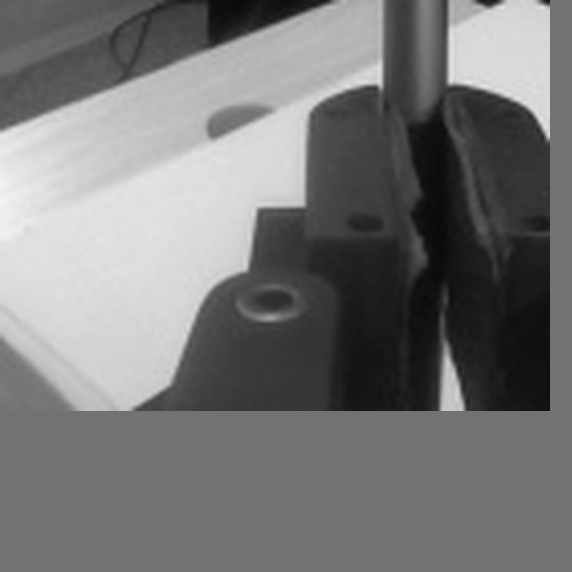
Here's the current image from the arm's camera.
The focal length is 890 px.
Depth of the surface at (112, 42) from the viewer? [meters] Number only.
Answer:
1.914
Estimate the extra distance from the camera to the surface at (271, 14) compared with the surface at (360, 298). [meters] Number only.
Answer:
1.523
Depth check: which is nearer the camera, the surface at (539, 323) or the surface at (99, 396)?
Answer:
surface at (539, 323)
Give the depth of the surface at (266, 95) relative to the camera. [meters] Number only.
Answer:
0.538
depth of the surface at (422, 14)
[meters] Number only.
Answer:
0.082
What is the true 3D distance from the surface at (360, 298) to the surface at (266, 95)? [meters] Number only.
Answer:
0.473
